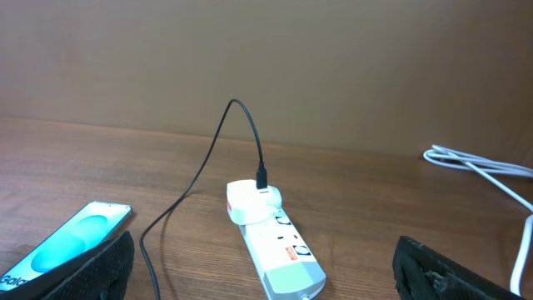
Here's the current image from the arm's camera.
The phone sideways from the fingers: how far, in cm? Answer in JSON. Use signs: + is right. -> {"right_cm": -22.1}
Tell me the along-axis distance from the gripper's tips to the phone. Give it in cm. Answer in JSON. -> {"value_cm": 22.1}
